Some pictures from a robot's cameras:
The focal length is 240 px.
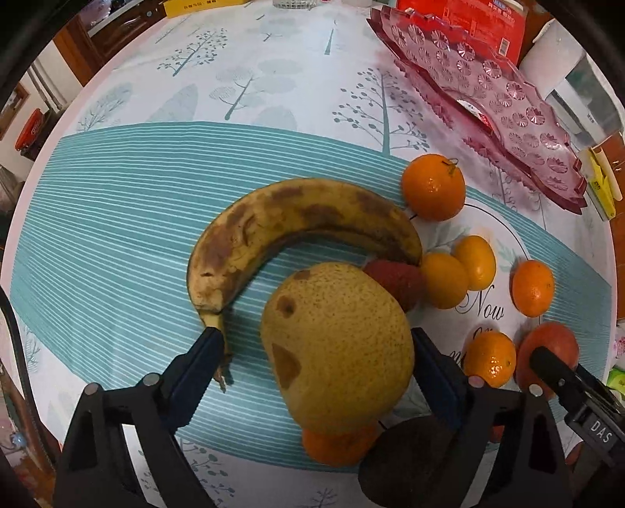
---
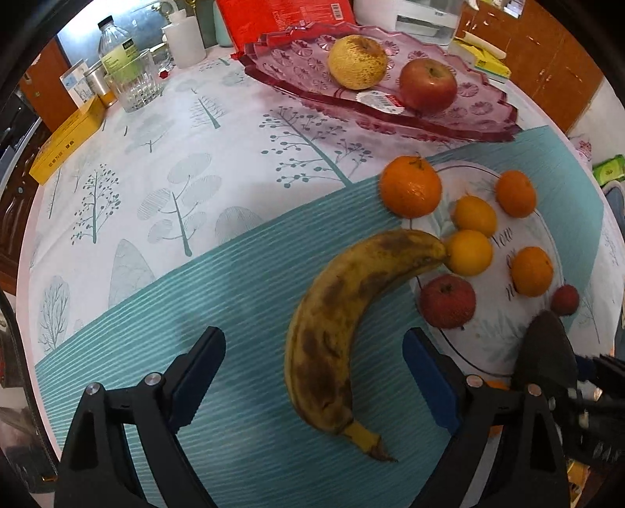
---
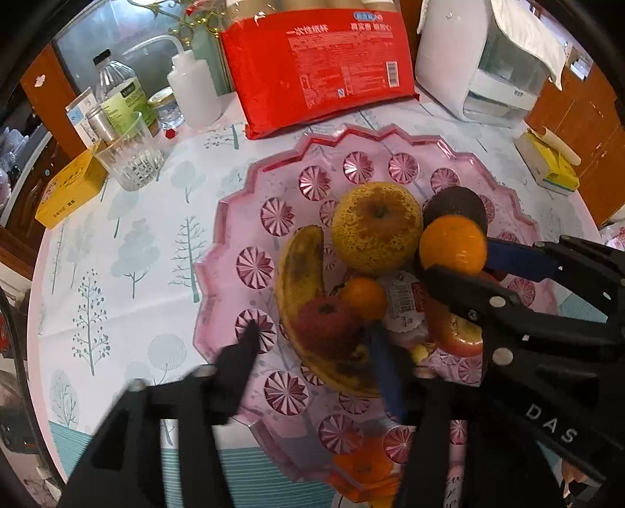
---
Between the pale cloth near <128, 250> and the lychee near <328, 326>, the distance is 24.4 centimeters.
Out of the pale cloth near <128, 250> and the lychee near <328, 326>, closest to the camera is the lychee.
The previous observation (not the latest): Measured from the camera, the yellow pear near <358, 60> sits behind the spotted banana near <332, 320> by 6.2 centimeters.
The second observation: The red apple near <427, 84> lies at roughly 16.0 centimeters from the camera.
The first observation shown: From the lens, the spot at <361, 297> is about 8.1 centimeters away.
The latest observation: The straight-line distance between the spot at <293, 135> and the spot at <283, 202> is 15.7 centimeters.
